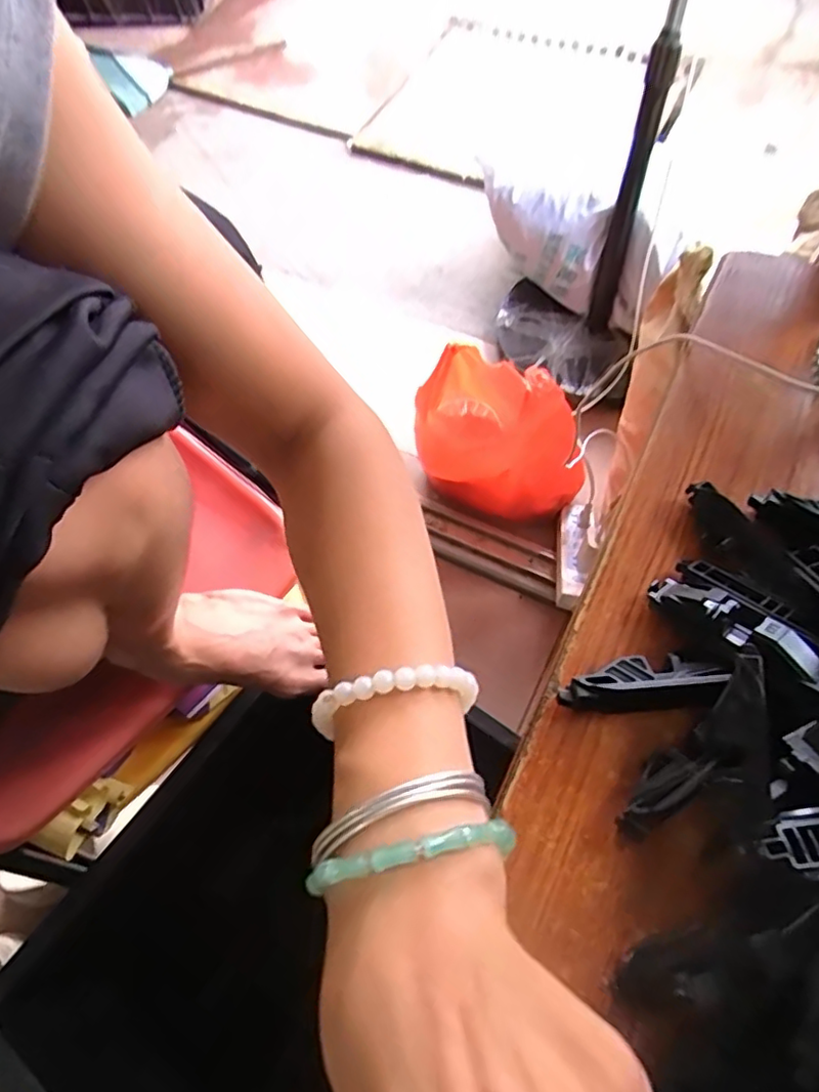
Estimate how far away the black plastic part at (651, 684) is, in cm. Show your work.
Edge pixels: (560, 691), (729, 680)
True size ~ 7.0 cm
Size in pixels = sqrt((729 - 560)**2 + (691 - 680)**2) = 169 px
Focal length ~ 620 px
Distance from the camera = focal length * true size / size in pixels = 620 * 7.0 / 169 = 25.7 cm
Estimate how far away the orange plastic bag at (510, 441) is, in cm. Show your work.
Edge pixels: (504, 361), (504, 519)
True size ~ 23.1 cm
Size in pixels = 519 - 361 = 158 px
Distance from the camera = focal length * true size / size in pixels = 620 * 23.1 / 158 = 90.6 cm
